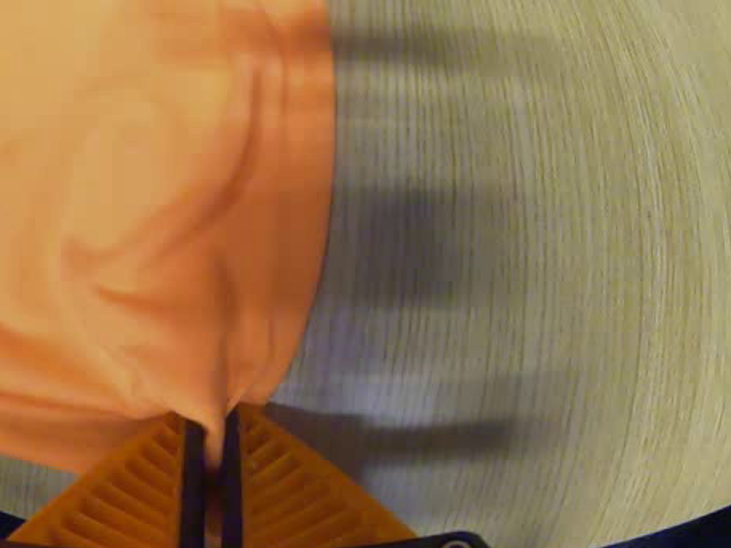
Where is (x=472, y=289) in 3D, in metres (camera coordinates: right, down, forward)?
(0.033, 0.006, 0.156)

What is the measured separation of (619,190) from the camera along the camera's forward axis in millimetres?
170

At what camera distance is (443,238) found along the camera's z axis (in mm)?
158

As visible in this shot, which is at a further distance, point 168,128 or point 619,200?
point 619,200

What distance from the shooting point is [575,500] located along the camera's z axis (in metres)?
0.15

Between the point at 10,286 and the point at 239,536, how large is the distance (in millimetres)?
111

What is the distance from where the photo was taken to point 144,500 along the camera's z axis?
95mm

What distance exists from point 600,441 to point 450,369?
0.07 metres

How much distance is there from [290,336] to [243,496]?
56 millimetres

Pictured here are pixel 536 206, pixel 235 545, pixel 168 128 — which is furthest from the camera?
pixel 536 206

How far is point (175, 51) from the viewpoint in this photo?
0.496 feet

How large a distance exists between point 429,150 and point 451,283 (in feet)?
0.16

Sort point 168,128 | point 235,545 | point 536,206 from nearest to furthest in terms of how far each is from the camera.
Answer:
point 235,545 < point 168,128 < point 536,206

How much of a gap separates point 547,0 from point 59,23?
0.20 meters

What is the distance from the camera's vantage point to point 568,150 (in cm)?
17.0

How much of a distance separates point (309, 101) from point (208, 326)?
0.09 metres

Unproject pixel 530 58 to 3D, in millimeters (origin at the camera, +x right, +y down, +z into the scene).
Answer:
(69, -88, 176)

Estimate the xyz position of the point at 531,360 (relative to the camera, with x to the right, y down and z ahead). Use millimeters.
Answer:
(54, 31, 155)

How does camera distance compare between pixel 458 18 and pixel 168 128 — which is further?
pixel 458 18

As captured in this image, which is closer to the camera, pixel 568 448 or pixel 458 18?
pixel 568 448

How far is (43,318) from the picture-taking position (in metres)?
0.13

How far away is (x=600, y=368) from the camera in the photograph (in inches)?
6.21

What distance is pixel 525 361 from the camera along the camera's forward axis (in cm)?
15.5
